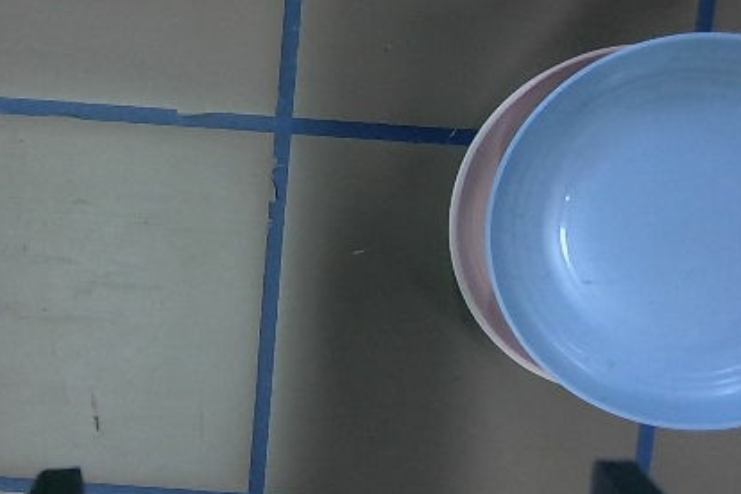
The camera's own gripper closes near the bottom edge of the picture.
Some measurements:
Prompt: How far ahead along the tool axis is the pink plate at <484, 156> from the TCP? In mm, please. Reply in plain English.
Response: Measured along the approach axis, the fingertips are short of the pink plate at <484, 156> by 313 millimeters.

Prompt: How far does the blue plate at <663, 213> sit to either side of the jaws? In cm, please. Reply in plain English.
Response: Centering the tool tip on the blue plate at <663, 213> calls for a sideways translation of 18.9 centimeters right.

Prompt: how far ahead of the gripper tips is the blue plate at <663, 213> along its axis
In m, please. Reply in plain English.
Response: Looking down the gripper's axis, the fingertips are behind the blue plate at <663, 213> by 0.264 meters.

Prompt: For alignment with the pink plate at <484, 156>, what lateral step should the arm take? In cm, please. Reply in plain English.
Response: Taken left-right from the claw, the pink plate at <484, 156> is located 10.9 centimeters right.

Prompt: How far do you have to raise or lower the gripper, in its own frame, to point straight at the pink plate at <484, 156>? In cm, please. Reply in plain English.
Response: For the arm to point straight at the pink plate at <484, 156>, its up/down shift in the end effector's frame is 4.1 centimeters up.

